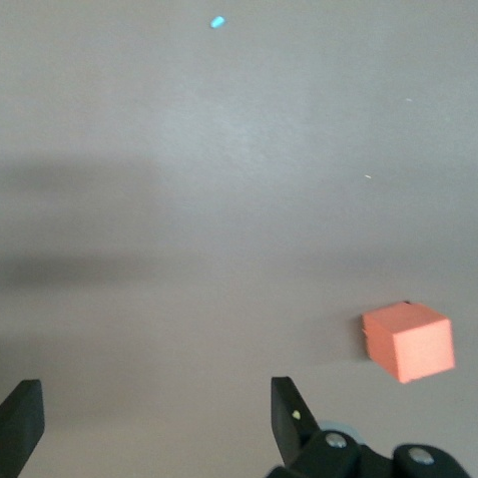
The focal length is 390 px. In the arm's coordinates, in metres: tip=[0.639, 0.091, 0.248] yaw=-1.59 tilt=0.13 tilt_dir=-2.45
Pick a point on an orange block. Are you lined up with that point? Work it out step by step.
Orange block: at (409, 338)
Where the gripper would land: (150, 248)
Error right in the picture ≈ 0.262 m
Error up in the picture ≈ -0.090 m
Picture right, in the arm's axes = (cos(yaw), sin(yaw)) = (cos(-1.59), sin(-1.59)) = (-0.019, -1.000)
Picture up, in the arm's axes = (-sin(yaw), cos(yaw)) = (1.000, -0.019)
Move = error right × picture right + error up × picture up = 0.262 × (-0.019, -1.000) + (-0.090) × (1.000, -0.019) = (-0.095, -0.260) m
Target = tip + move = (0.639, 0.091) + (-0.095, -0.260) = (0.544, -0.169) m
Distance to move = √((-0.095)² + (-0.260)²) = 0.277 m
Lined up (within 0.02 m)? 0.277 ≥ 0.02, so no
